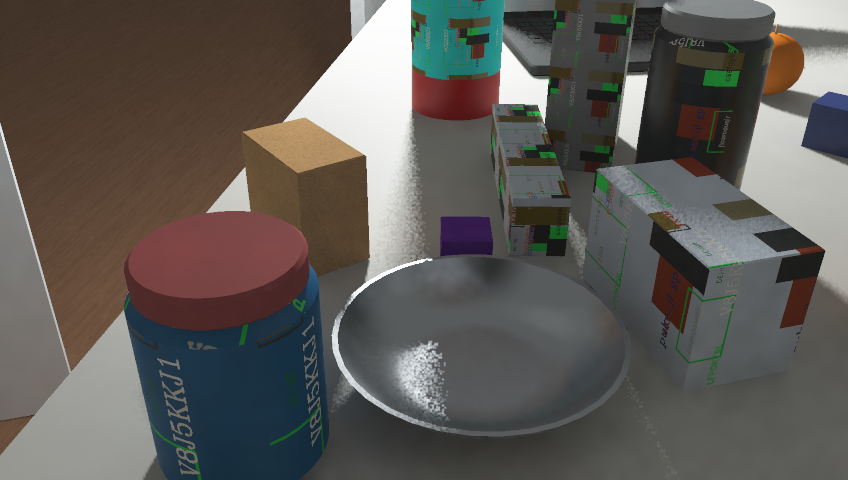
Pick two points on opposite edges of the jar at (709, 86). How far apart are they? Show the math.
True size: about 7.3 cm
Edges: (648, 72), (760, 98)
Size in the image = sqrt((760 - 648)^2 + (98 - 72)^2) = 115 px
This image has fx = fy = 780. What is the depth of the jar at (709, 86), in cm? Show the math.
Depth = focal length * true size / size in the image = 780 * 7.3 / 115 = 49.5 cm
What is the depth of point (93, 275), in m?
2.00
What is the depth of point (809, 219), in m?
0.58
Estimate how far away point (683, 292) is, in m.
0.40
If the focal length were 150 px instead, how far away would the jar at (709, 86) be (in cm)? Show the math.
Depth = focal length * true size / size in the image = 150 * 7.3 / 115 = 9.5 cm
